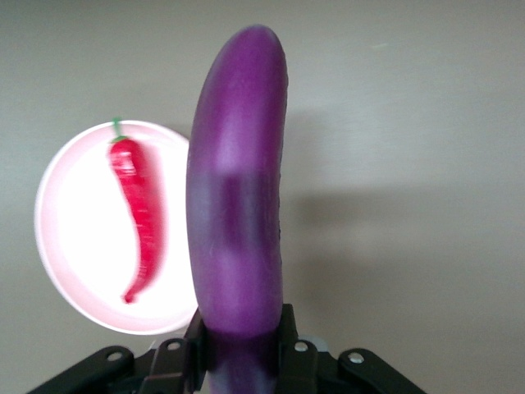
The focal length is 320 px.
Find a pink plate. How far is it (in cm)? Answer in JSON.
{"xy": [84, 226], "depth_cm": 32.0}
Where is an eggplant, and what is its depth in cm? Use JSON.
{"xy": [235, 139], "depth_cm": 10.0}
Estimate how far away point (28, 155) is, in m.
0.33
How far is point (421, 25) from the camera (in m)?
0.25
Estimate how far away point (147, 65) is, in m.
0.30
